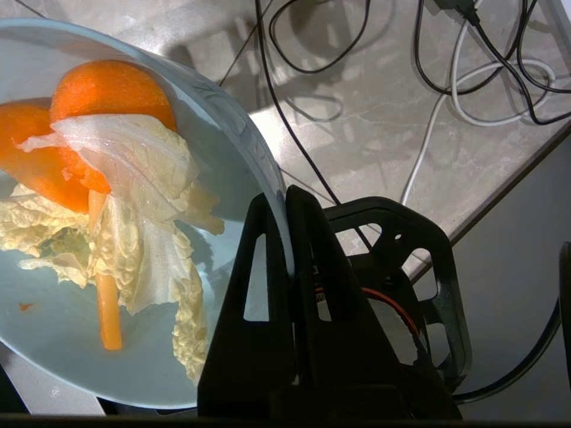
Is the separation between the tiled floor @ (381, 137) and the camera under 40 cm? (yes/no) No
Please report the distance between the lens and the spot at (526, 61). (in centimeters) About 65.9 cm from the camera.
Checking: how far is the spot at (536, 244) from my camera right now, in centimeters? I'd estimate 63.7 cm.
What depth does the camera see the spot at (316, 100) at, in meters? Its depth is about 0.660 m.
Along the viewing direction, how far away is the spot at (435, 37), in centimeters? The camera is 63.1 cm from the spot at (435, 37).
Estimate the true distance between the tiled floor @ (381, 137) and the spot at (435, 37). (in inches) 6.9 in or so.
